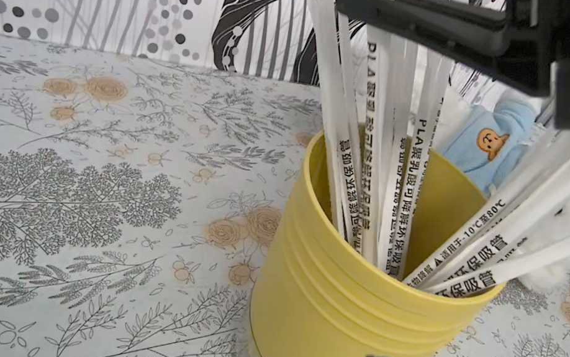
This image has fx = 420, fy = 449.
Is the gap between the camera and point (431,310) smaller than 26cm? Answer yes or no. Yes
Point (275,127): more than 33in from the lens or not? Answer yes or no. No
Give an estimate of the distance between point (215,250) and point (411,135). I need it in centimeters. Somewhere around 18.8cm.
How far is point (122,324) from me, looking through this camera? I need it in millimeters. 291mm or so.
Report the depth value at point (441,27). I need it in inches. Maybe 5.3in.
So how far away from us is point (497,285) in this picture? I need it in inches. I'd say 7.5in.
